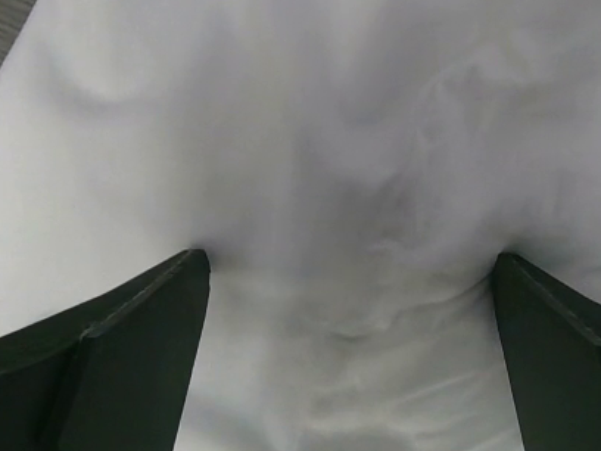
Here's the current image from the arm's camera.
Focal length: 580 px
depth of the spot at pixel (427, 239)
13.8 cm

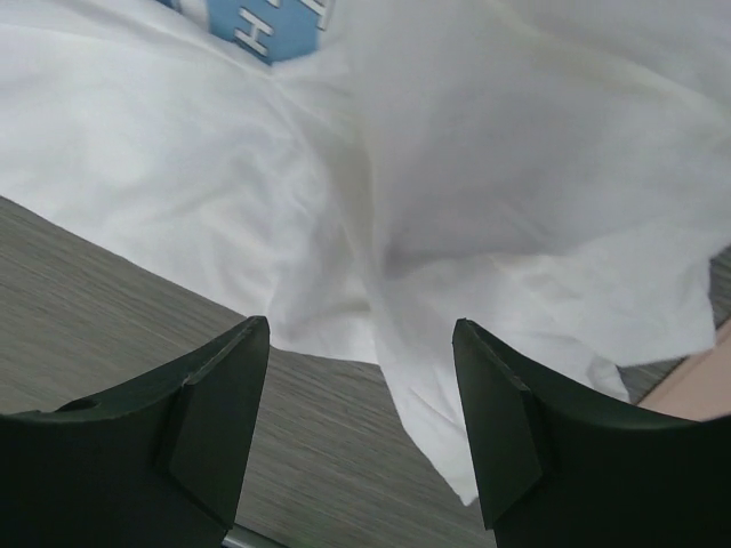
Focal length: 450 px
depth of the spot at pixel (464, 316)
17.7 cm

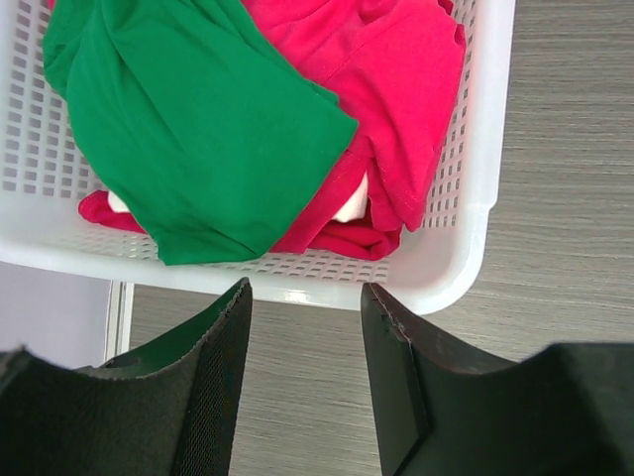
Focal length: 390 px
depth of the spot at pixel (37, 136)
30.5 cm

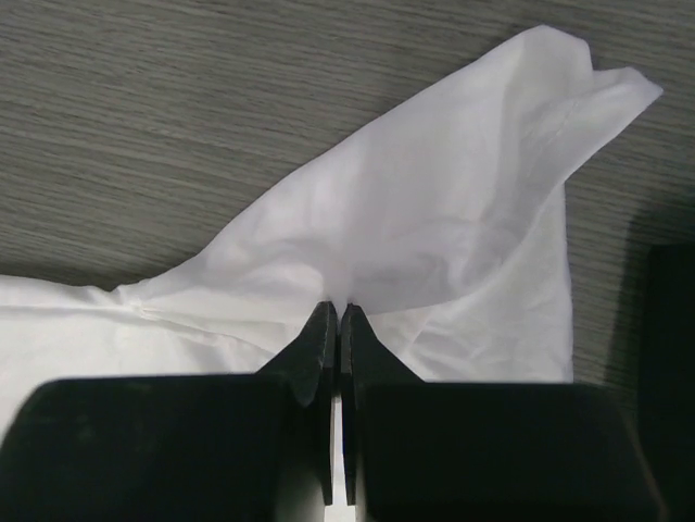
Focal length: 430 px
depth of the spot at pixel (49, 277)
19.1 cm

